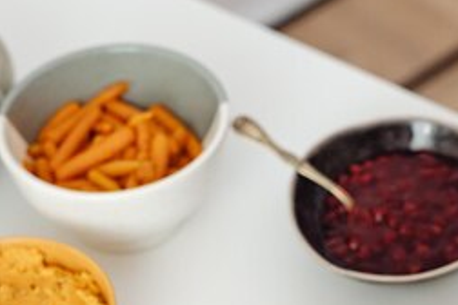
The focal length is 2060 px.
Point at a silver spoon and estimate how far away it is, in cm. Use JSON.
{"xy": [291, 160], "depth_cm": 150.1}
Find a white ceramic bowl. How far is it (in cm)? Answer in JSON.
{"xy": [144, 89], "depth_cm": 155.7}
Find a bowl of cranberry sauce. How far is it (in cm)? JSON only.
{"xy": [404, 200], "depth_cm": 148.7}
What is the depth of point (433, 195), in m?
1.488
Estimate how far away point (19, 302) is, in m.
1.406
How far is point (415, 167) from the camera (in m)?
1.510
